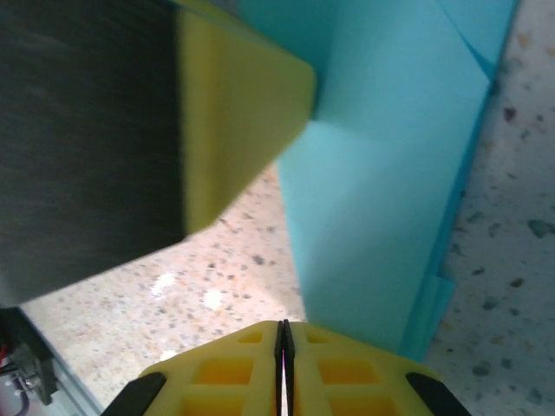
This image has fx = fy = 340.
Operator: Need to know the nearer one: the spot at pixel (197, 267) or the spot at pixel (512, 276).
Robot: the spot at pixel (512, 276)
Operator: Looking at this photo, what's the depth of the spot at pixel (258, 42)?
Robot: 2.0 inches
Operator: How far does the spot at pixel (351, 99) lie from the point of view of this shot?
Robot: 2.9 inches
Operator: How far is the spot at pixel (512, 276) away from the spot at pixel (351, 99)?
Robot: 1.9 inches
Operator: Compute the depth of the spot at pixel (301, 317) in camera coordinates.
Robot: 4.0 inches
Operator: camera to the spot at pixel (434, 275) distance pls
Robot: 2.9 inches
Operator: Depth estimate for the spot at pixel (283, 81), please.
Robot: 2.4 inches
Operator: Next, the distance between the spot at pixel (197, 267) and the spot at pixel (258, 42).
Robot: 3.6 inches
